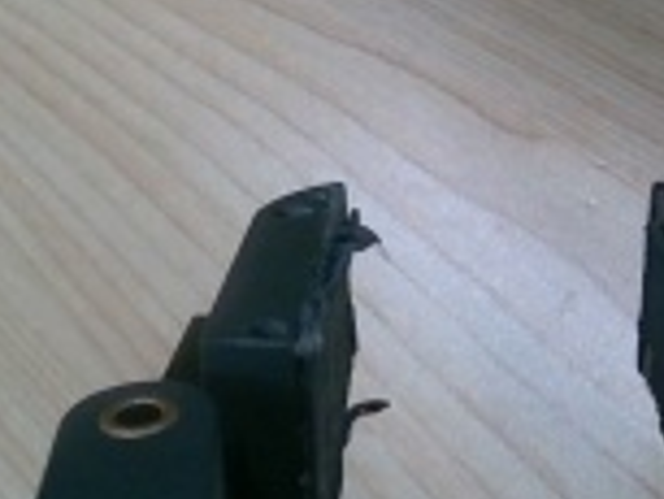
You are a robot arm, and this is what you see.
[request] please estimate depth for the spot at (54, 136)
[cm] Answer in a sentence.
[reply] The depth at the spot at (54, 136) is 20.6 cm.
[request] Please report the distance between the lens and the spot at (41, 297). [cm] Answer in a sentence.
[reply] The distance from the camera to the spot at (41, 297) comes out to 18.8 cm.
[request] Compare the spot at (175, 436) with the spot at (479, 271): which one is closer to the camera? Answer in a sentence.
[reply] Looking at the spot at (175, 436) and the spot at (479, 271), what sits nearer the lens is the spot at (175, 436).
